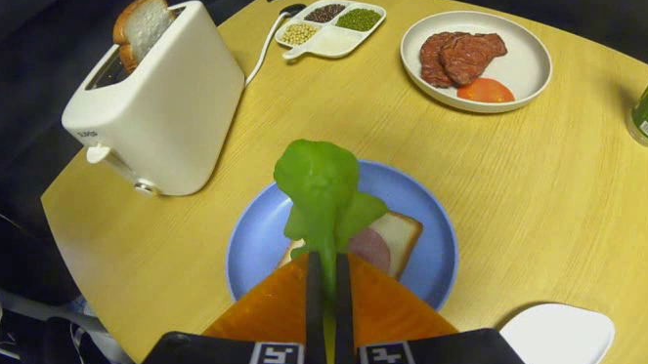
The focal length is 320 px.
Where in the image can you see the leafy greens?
(321, 189)

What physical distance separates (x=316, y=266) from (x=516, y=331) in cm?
21.4

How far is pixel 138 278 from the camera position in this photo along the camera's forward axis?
12.83 inches

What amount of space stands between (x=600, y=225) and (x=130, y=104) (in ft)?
1.540

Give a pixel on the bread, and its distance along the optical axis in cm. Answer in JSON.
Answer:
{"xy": [395, 240], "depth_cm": 25.2}

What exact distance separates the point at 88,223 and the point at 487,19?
0.692m

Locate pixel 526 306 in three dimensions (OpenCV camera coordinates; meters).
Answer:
(0.175, 0.137, 0.224)

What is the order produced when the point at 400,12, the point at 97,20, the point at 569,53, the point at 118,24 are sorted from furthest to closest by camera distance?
the point at 97,20 → the point at 400,12 → the point at 569,53 → the point at 118,24

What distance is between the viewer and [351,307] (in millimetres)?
104

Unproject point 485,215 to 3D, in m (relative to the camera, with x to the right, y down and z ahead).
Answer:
(0.153, 0.041, 0.279)

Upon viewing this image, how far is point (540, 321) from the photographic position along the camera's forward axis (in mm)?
208

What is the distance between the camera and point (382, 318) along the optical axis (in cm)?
9.6

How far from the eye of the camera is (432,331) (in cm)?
8.6

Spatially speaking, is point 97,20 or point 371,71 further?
point 97,20

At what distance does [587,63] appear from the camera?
0.320 meters

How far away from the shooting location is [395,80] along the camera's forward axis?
389 millimetres

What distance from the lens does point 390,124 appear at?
1.171ft

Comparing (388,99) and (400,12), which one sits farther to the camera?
(400,12)

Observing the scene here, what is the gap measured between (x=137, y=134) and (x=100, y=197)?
0.230 meters
